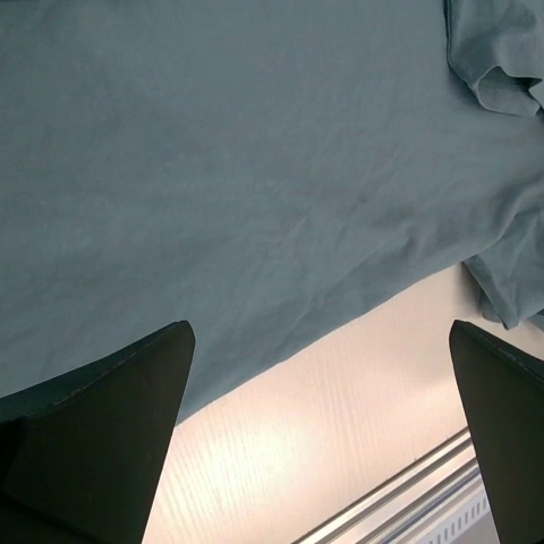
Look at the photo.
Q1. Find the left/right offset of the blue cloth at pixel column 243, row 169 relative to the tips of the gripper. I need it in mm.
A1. Left 47 mm

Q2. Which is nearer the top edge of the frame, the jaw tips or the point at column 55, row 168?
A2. The point at column 55, row 168

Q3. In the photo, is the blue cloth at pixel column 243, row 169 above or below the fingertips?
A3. Above

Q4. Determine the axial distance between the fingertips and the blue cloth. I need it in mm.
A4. Around 140 mm

